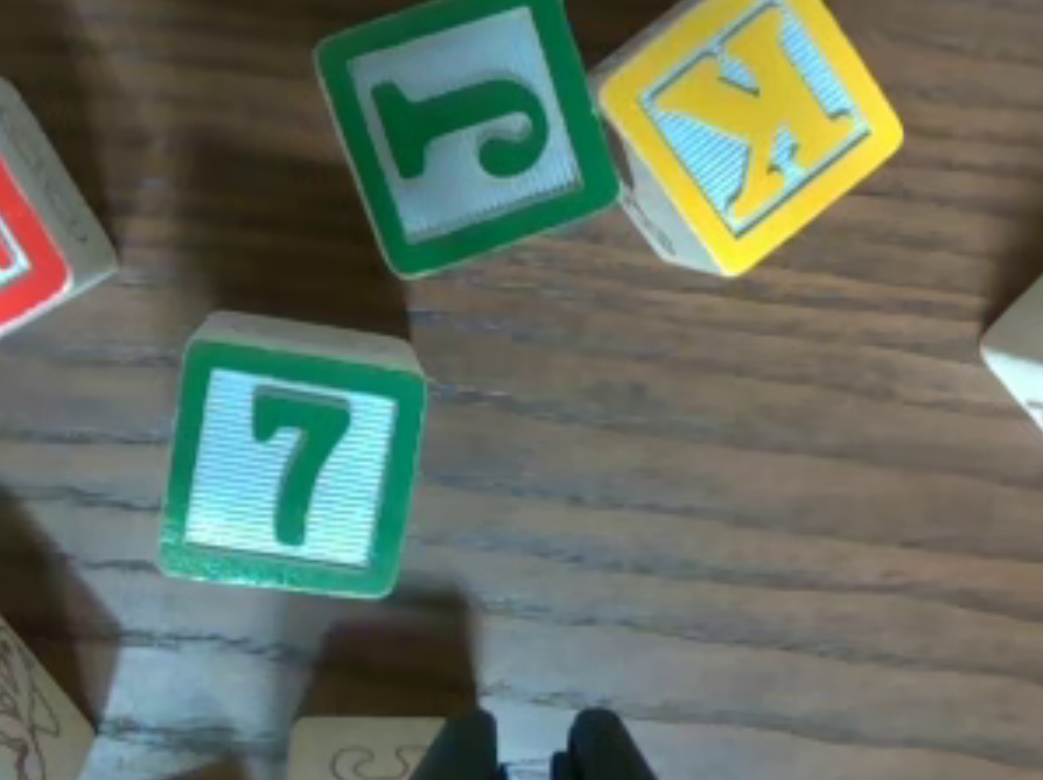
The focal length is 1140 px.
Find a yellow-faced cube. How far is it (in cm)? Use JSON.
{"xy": [747, 110], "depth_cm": 14.2}
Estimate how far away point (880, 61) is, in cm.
17.5
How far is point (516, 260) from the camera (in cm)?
17.1
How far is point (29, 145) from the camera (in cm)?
14.4
